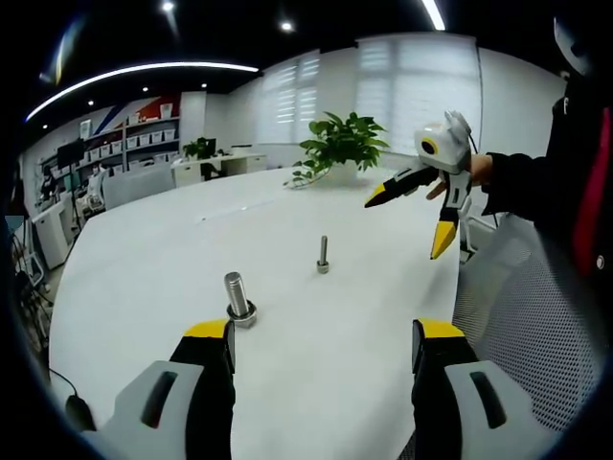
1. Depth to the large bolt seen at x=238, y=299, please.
~19.7 cm
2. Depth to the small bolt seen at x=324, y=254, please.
~30.9 cm
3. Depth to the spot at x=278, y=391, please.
~14.2 cm
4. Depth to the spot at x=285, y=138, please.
~336.0 cm
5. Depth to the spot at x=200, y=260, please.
~32.5 cm
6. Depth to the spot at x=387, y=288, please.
~28.6 cm
